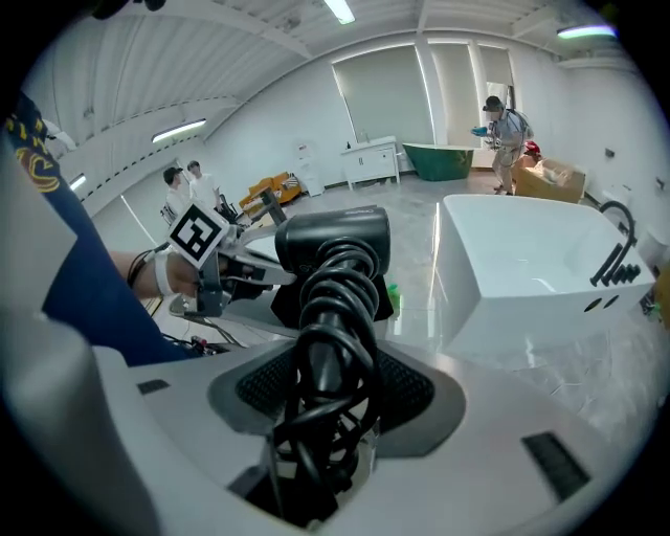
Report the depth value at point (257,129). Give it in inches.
111.8 in
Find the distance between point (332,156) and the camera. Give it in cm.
308.6 cm
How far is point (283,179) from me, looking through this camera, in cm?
347.2 cm
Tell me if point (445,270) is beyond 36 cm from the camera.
yes
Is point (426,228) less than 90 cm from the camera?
no
